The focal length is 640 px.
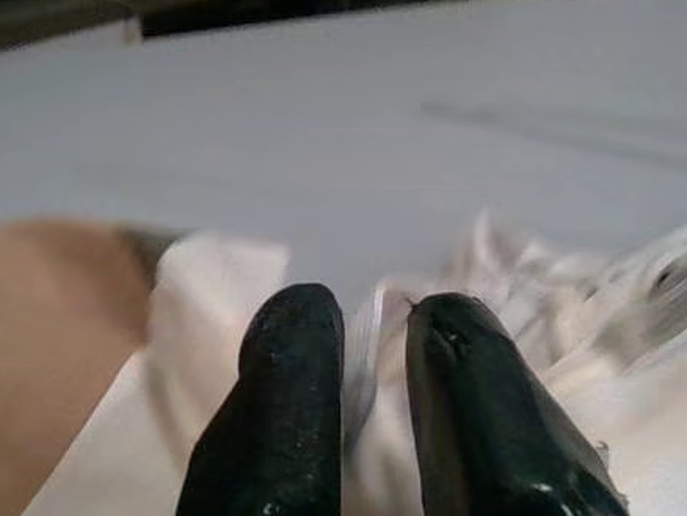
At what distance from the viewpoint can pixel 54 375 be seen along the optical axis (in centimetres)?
15.6

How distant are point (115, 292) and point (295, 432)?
11.7cm

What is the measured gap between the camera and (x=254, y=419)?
6.5cm

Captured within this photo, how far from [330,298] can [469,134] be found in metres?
0.25

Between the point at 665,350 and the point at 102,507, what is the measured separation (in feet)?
0.40

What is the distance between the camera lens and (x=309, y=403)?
0.220 ft

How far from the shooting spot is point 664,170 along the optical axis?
0.911 ft

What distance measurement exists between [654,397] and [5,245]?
0.16 meters

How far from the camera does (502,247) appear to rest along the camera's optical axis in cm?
23.4

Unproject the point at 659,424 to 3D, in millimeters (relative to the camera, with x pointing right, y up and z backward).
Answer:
(55, -29, -112)

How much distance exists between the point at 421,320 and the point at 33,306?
11.7 centimetres

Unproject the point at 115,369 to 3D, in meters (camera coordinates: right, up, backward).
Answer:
(-0.061, -0.030, -0.168)

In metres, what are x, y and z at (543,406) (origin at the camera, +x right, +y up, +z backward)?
(0.021, -0.016, -0.068)

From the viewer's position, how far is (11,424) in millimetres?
146

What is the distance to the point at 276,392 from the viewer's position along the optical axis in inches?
2.66

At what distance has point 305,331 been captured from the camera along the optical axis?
7.8 centimetres

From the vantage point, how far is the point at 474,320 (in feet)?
0.27

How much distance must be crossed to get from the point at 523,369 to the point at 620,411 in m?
0.06
